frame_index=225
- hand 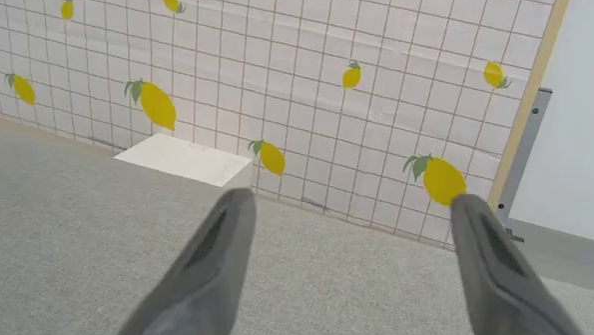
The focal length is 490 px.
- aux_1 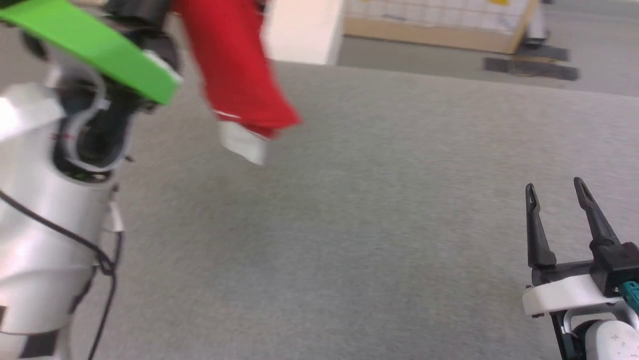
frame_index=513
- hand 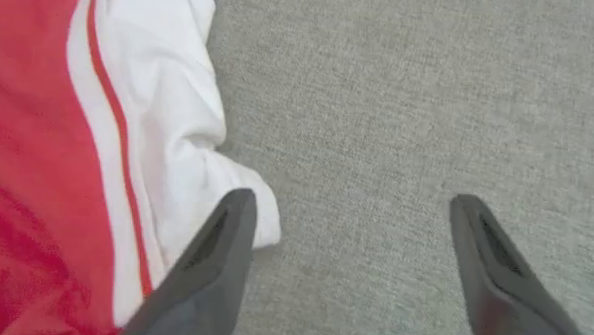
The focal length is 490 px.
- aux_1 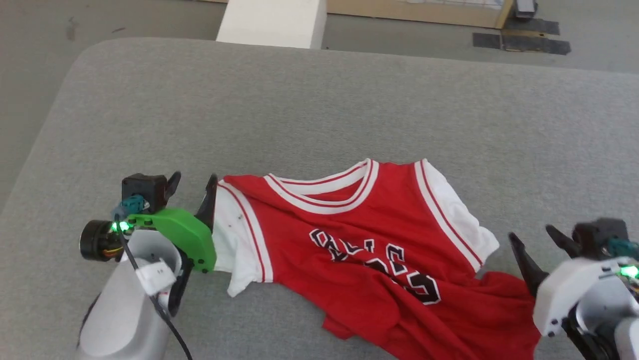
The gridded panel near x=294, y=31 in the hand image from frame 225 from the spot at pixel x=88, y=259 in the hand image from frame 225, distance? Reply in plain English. Roughly 620 millimeters in a straight line.
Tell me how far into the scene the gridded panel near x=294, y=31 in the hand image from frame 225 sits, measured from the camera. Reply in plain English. 857 millimeters from the camera.
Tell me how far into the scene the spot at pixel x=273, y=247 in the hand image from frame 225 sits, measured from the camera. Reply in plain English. That's 370 millimeters.
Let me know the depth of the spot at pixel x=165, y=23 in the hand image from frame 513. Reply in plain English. Around 179 millimeters.
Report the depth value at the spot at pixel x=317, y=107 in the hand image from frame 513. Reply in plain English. Looks like 180 millimeters.
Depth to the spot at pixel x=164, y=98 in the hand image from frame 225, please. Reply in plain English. It's about 1000 millimeters away.
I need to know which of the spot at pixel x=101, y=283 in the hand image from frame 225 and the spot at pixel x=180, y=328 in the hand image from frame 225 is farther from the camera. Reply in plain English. That's the spot at pixel x=101, y=283 in the hand image from frame 225.
